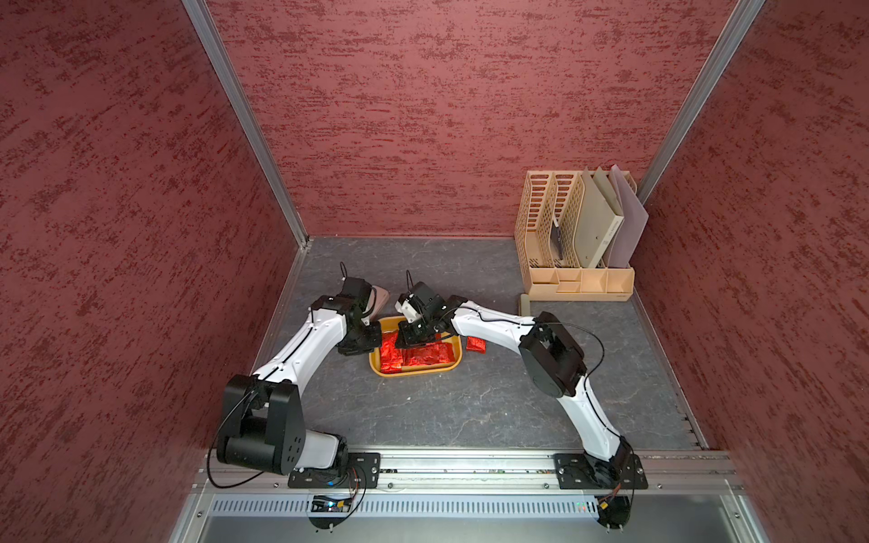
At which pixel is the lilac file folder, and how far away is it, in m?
(623, 250), 1.026 m
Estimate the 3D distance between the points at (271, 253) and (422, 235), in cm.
52.6
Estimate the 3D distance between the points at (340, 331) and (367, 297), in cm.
15.5
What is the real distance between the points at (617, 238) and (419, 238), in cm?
67.5
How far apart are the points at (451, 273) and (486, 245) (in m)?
0.19
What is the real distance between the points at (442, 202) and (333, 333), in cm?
69.6
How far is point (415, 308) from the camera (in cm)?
78.4
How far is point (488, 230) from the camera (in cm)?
125.4
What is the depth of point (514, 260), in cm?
117.6
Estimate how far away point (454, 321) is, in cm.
68.7
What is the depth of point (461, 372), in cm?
91.0
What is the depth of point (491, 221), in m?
1.22
